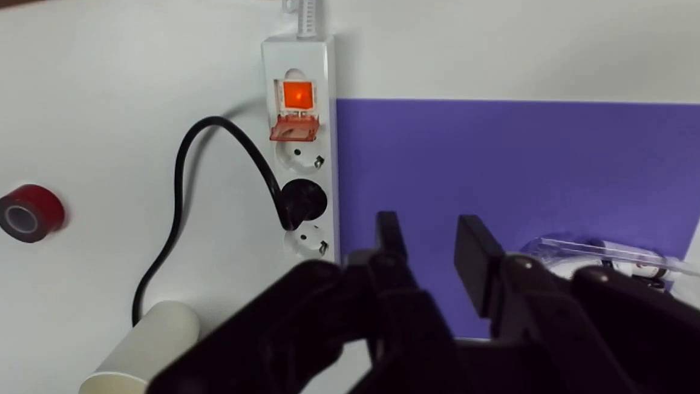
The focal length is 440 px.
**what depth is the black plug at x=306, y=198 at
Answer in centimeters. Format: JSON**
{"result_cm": 35.9}

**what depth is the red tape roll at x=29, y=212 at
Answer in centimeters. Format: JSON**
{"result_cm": 41.5}

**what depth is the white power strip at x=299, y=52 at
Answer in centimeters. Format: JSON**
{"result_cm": 31.4}

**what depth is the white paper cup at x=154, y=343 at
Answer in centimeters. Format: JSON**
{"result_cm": 43.2}

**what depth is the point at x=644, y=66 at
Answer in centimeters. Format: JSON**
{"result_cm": 34.0}

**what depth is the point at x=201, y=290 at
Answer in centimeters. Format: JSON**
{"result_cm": 47.4}

